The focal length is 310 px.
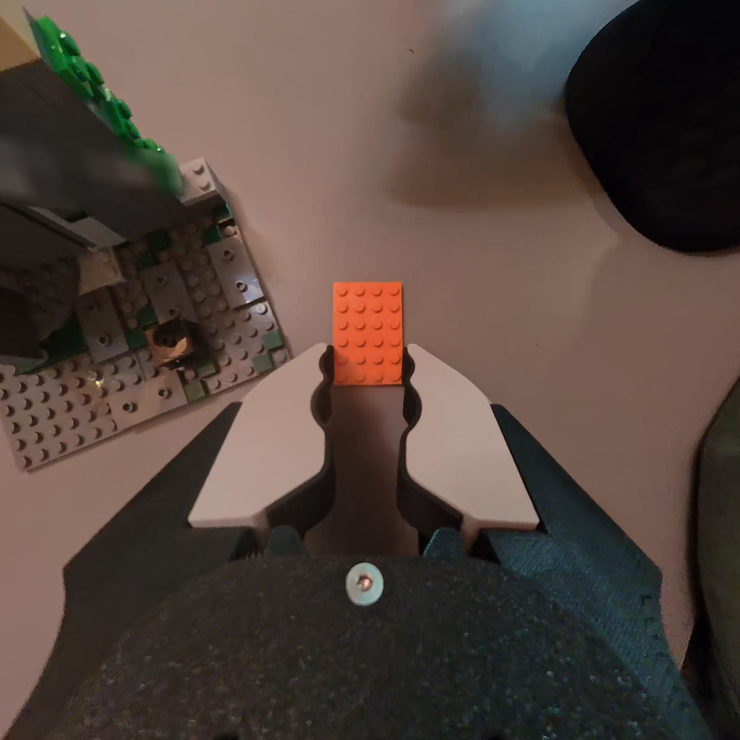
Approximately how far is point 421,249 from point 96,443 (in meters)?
0.176

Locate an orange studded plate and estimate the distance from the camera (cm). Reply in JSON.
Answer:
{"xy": [367, 320], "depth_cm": 14.5}

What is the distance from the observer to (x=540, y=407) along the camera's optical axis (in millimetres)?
146

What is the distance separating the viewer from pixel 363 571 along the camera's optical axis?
0.051 m

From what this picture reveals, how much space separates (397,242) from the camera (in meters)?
0.152

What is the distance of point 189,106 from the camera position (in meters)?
0.156

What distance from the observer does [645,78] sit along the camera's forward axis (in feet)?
0.460

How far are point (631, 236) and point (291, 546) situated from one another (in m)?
0.199

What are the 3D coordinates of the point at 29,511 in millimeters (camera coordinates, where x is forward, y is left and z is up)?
(138, 152, -63)

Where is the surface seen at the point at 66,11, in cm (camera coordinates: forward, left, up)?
(15.9, 15.5, 18.4)

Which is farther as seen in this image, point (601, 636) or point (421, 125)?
point (421, 125)

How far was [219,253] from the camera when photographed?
14.3 centimetres

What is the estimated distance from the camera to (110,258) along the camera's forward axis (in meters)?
0.142

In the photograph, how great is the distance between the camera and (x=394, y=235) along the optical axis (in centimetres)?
15.2

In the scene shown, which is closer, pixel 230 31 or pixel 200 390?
pixel 200 390

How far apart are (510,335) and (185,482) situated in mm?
140

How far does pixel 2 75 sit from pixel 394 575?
0.478 feet
